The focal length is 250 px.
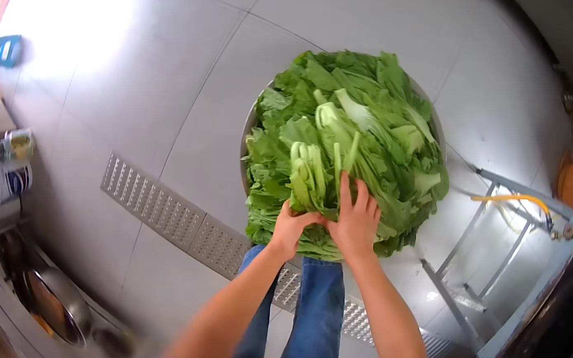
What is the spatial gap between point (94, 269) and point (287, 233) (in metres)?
1.427

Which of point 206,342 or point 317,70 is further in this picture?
point 317,70

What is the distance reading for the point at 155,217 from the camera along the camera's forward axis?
1.073 meters

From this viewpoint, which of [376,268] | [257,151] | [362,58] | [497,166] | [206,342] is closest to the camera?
[206,342]

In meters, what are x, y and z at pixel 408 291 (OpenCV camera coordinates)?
(0.660, 0.591, 1.145)

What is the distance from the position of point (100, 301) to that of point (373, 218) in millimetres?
1680

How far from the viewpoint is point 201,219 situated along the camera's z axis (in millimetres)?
1049

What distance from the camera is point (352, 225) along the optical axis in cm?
43.7

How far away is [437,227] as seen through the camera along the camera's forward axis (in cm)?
100.1

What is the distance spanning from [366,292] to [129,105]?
1.180m

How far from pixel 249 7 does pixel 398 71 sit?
2.059ft

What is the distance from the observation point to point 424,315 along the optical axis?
121.5 centimetres

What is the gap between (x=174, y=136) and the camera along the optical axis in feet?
3.275

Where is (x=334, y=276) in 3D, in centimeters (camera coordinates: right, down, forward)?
(17.1, 34.0, 83.3)

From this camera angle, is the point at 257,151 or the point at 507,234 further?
the point at 507,234

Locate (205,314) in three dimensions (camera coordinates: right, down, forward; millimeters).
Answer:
(-103, 175, 282)

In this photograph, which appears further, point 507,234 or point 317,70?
point 507,234

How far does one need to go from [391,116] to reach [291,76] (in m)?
0.280

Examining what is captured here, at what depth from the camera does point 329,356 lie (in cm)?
52.1

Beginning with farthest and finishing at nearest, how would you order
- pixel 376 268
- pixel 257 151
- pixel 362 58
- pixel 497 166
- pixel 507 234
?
pixel 507 234, pixel 497 166, pixel 362 58, pixel 257 151, pixel 376 268

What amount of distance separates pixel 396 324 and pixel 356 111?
472 millimetres

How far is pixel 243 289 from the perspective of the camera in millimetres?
359

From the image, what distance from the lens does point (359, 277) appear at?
399mm
